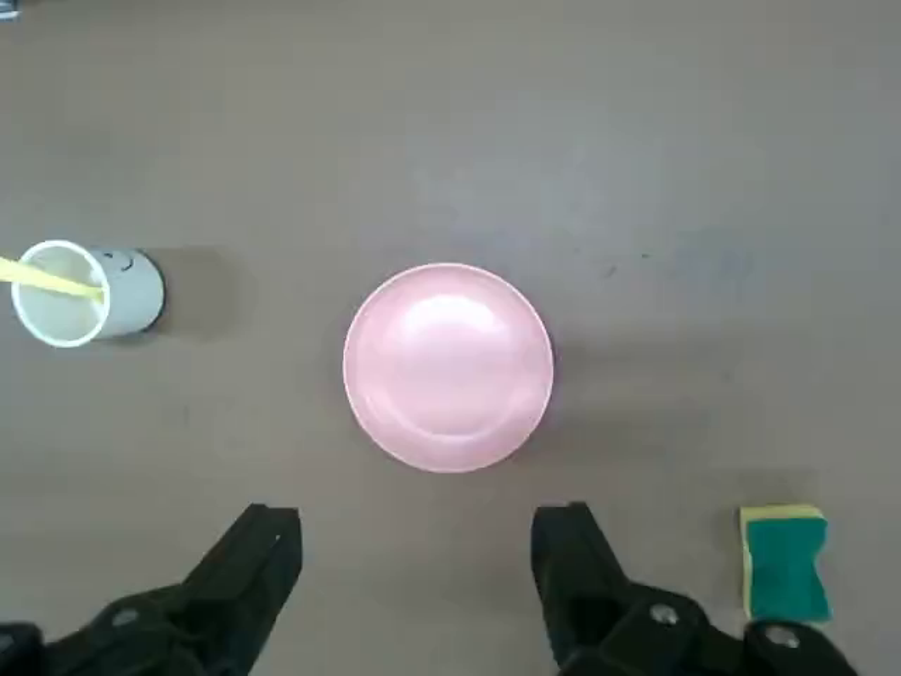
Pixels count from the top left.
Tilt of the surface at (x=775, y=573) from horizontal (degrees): 6 degrees
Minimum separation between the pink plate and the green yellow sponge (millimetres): 208 millimetres
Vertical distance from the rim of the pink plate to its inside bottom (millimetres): 16 millimetres
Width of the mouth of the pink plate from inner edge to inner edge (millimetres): 188 millimetres
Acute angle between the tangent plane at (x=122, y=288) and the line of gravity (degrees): 1 degree
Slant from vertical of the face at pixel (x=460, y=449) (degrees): 69 degrees
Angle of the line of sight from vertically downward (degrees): 11 degrees
